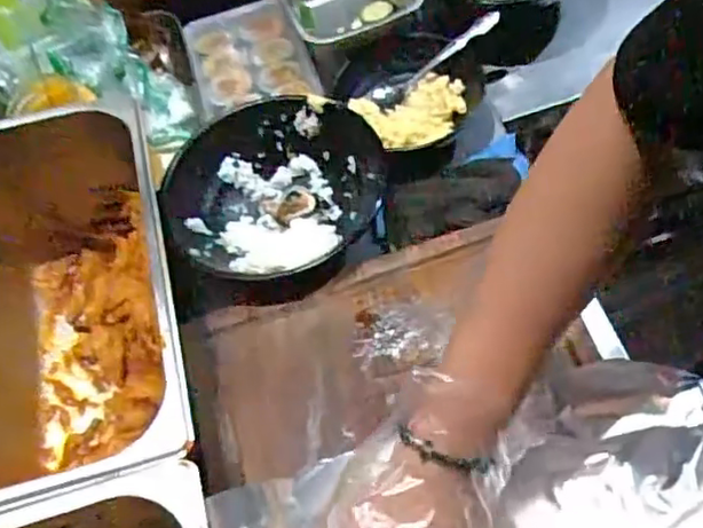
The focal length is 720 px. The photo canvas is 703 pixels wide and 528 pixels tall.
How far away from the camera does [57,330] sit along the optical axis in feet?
2.150

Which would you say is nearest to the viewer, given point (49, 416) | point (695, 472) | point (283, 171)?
point (695, 472)

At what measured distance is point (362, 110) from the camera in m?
0.716

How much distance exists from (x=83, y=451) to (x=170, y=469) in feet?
0.653

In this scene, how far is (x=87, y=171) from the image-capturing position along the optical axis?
63.9 centimetres

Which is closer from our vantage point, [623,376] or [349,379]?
[623,376]

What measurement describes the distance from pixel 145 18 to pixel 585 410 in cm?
62.4

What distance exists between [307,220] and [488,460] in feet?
1.052

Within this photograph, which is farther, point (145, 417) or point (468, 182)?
point (468, 182)

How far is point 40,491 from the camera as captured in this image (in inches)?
16.53

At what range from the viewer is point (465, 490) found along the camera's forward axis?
397mm

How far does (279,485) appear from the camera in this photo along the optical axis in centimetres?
47.7

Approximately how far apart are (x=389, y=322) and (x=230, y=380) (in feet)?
0.427

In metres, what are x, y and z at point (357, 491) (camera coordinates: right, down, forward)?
(0.004, 0.132, 0.410)

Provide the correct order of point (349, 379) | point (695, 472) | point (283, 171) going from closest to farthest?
point (695, 472), point (349, 379), point (283, 171)

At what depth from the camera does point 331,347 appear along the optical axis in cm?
56.2

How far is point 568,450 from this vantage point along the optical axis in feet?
1.561

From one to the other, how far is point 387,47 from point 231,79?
171 millimetres

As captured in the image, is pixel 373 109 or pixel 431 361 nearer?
pixel 431 361

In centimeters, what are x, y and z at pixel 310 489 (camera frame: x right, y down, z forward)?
(-2.7, 15.2, 47.8)

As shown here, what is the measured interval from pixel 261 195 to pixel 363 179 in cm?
10.2

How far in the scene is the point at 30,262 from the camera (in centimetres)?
66.0

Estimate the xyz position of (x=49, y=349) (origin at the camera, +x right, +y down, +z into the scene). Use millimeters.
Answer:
(-262, 76, 647)
